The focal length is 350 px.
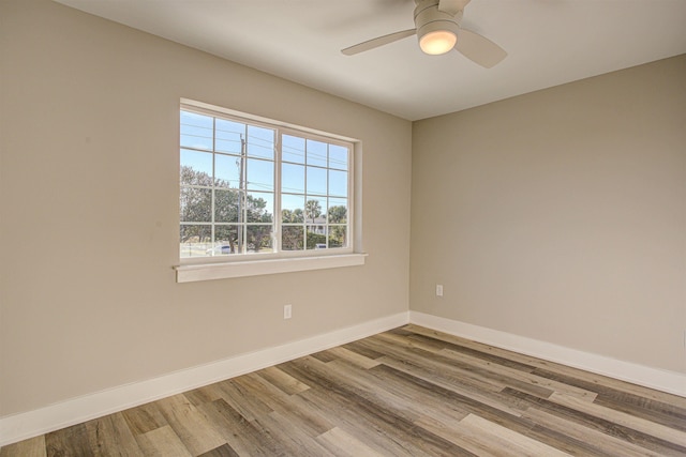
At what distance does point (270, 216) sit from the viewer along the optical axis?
9.98 feet

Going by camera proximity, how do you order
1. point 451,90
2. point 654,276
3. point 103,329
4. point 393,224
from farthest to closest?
point 393,224
point 451,90
point 654,276
point 103,329

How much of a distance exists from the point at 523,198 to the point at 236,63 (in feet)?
9.08

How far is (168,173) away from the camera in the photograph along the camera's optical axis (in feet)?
7.89

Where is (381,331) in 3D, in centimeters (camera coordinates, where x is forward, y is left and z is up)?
(388, -42, -113)

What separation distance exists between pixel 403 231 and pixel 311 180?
4.58 feet

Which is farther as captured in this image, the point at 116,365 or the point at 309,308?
the point at 309,308

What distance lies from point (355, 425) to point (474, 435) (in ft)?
2.23

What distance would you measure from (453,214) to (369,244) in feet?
3.23

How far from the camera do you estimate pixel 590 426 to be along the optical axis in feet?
6.91

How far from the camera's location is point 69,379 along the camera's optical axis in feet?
6.73

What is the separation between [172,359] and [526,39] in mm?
3204

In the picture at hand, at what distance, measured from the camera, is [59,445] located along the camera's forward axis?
73.2 inches

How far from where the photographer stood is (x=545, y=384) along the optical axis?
2646mm

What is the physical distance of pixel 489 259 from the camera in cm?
356

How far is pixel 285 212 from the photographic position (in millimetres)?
3150

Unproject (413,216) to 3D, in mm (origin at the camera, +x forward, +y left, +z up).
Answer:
(4230, -841, 141)

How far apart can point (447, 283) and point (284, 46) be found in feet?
9.27

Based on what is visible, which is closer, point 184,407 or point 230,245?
point 184,407

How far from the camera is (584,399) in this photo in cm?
242

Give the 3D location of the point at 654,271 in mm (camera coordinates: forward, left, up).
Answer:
(2633, -2320, -319)

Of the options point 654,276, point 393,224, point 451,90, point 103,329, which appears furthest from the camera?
point 393,224

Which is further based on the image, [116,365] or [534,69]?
[534,69]
